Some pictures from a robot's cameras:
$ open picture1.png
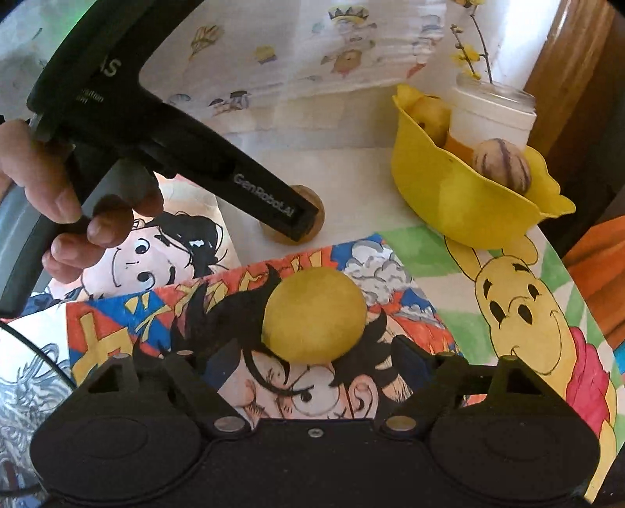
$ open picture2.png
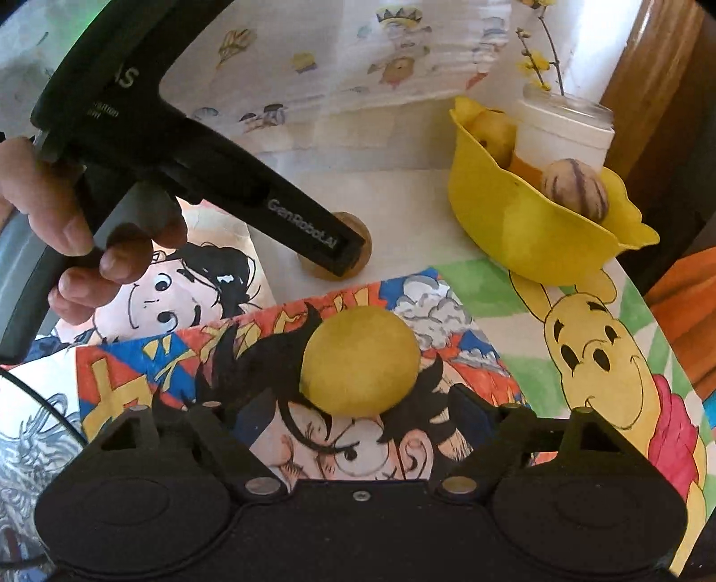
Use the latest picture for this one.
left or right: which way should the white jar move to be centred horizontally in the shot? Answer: left
